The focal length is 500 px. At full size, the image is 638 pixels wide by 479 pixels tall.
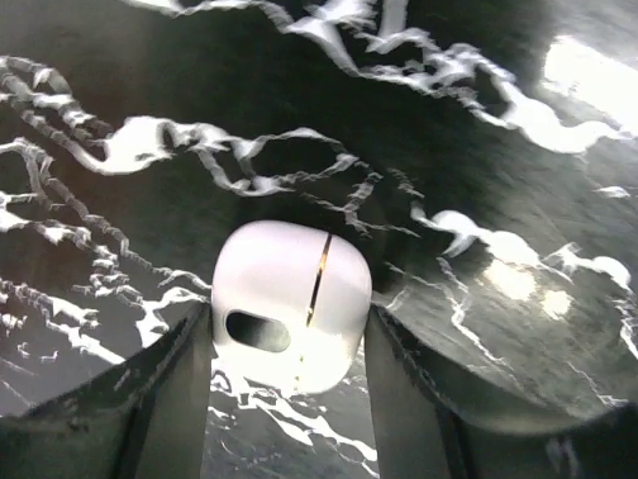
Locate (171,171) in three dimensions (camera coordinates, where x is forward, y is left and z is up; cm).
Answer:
(15.3, 4.6, 2.1)

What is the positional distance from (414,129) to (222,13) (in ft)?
0.189

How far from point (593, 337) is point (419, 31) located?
0.327ft

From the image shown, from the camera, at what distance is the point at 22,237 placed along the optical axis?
18.4cm

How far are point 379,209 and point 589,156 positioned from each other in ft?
0.176

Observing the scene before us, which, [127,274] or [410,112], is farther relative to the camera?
[127,274]

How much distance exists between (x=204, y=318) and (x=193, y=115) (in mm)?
58

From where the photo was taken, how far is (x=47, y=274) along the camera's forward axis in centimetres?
19.1

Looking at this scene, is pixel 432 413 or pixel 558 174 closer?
pixel 432 413

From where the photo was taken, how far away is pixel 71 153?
6.26 inches

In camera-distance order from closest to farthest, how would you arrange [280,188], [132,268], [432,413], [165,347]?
[432,413]
[165,347]
[280,188]
[132,268]

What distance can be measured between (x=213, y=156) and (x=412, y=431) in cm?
9.8

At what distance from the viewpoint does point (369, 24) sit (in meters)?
0.120

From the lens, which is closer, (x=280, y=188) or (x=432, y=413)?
(x=432, y=413)

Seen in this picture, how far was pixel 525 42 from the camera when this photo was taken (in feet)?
0.373

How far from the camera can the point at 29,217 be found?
17.8cm

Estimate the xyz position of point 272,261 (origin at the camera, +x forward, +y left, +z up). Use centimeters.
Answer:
(13.3, 1.2, -0.6)

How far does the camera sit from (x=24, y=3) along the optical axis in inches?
5.41

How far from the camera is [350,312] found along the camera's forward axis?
0.133 m

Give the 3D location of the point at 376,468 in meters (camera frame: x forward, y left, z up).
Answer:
(0.199, -0.023, -0.092)

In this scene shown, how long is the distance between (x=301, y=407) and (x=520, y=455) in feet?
0.508

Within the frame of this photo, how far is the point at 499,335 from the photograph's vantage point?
154mm

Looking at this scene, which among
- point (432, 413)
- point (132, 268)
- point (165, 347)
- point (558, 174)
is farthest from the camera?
point (132, 268)
